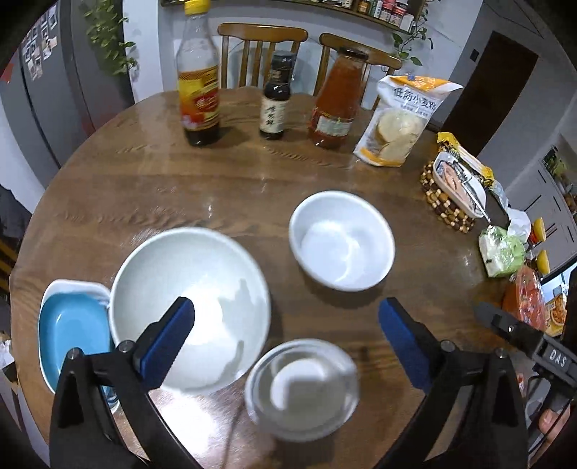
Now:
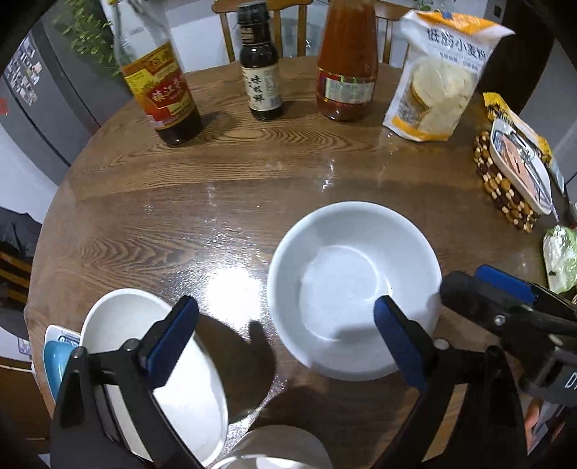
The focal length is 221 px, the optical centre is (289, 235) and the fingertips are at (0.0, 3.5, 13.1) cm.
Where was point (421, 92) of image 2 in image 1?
[383, 131]
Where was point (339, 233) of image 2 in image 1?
[329, 213]
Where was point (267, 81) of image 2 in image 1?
[280, 111]
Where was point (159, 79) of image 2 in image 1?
[206, 91]
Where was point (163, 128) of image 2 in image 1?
[192, 130]
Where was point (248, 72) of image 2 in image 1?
[267, 102]
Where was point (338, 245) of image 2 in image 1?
[325, 222]
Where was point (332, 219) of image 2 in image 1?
[325, 202]
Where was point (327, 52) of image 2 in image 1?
[324, 97]
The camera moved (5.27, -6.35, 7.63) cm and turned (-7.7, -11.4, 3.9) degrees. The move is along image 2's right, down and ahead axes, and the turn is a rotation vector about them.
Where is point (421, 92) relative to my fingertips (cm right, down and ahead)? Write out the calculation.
Match in image 1: (383, 131)
Lens distortion: too large to triangulate
Depth ≈ 17.0 cm
Right of the camera ≈ 14.3 cm
Down from the camera ≈ -15.5 cm
Offset = (right, down, depth) - fingertips = (14.3, -15.5, 17.0) - (0.0, 3.5, 13.1) = (14.3, -19.0, 3.9) cm
Between the fingers? no
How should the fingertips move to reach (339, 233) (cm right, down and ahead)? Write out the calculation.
Match in image 1: (329, 213)
Lens distortion: small
With the camera's turn undone = (329, 213) rotated by (7.7, 11.4, -3.9) degrees = (376, 176)
Parallax in y = 176 - 233 = -57 px
Pixels from centre = 176 - 235 = -59 px
Depth = (focal length · move down - pixels from centre · move ahead) / parallax = (221 · (-6.35) - (-59) · 7.63) / (-57) = (-1403.35 - (-450.17)) / (-57) = -953.18 / (-57) = 16.7 cm
Right of the camera = (x - centre x) · depth / focal length = (339 - 289) · 16.7 / 221 = 3.8 cm
Down from the camera = (y - centre y) · depth / focal length = (233 - 235) · 16.7 / 221 = -0.2 cm
Offset = (right, down, depth) - fingertips = (3.8, -0.2, 16.7) - (0.0, 3.5, 13.1) = (3.8, -3.7, 3.6) cm
Between the fingers? no
